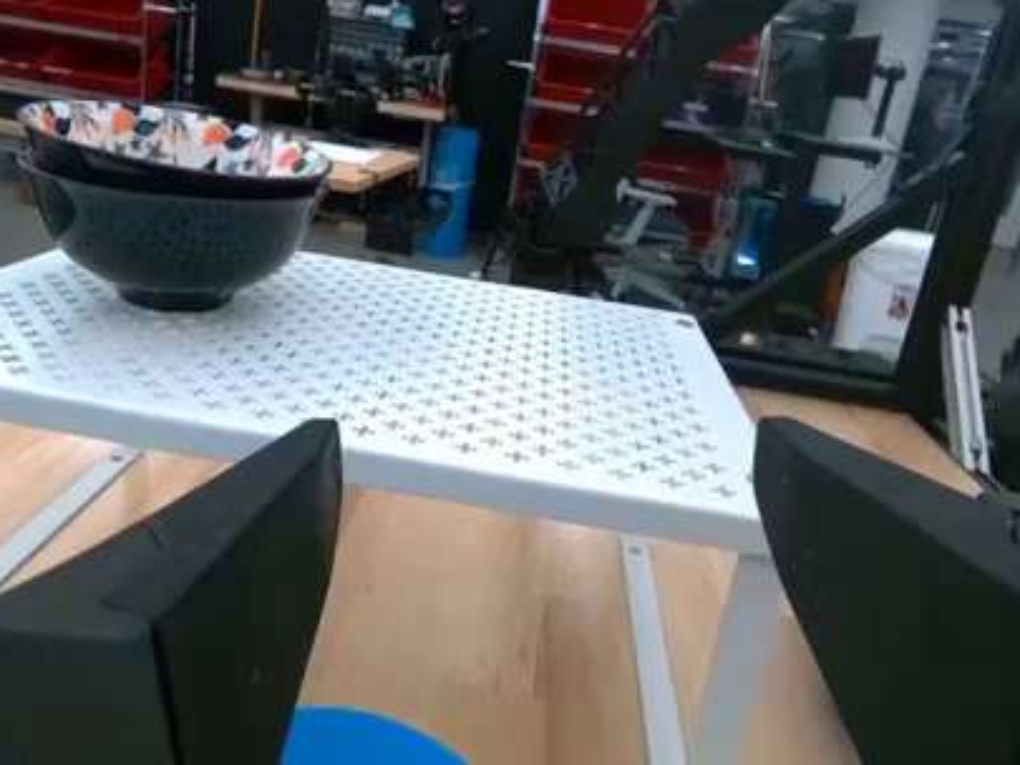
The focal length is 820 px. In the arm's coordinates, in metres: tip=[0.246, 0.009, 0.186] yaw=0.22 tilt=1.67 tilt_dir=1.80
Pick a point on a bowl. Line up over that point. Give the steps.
Bowl: pixel (177, 247)
Spot straight below the gripper: below the picture
Gap right in the picture ≈ -0.120 m
Gap up in the picture ≈ 0.194 m
Picture right, in the arm's axes = (cos(yaw), sin(yaw)) = (cos(0.22), sin(0.22)) = (0.976, 0.218)
Picture up, in the arm's axes = (-sin(yaw), cos(yaw)) = (-0.218, 0.976)
Move = gap right × picture right + gap up × picture up = -0.120 × (0.976, 0.218) + 0.194 × (-0.218, 0.976) = (-0.159, 0.163) m
Goal = tip + move = (0.246, 0.009) + (-0.159, 0.163) = (0.087, 0.172) m
Length of the move = √((-0.159)² + 0.163²) = 0.228 m
Lined up before moving (within 0.02 m)? 0.228 ≥ 0.02, so no
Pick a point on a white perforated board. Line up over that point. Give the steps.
White perforated board: pixel (522, 401)
Spot straight below the gripper: below the picture
Gap right in the picture ≈ 0.013 m
Gap up in the picture ≈ 0.173 m
Picture right, in the arm's axes = (cos(yaw), sin(yaw)) = (cos(0.22), sin(0.22)) = (0.976, 0.218)
Picture up, in the arm's axes = (-sin(yaw), cos(yaw)) = (-0.218, 0.976)
Move = gap right × picture right + gap up × picture up = 0.013 × (0.976, 0.218) + 0.173 × (-0.218, 0.976) = (-0.025, 0.172) m
Goal = tip + move = (0.246, 0.009) + (-0.025, 0.172) = (0.221, 0.181) m
Length of the move = √((-0.025)² + 0.172²) = 0.174 m
Lined up before moving (within 0.02 m)? 0.174 ≥ 0.02, so no
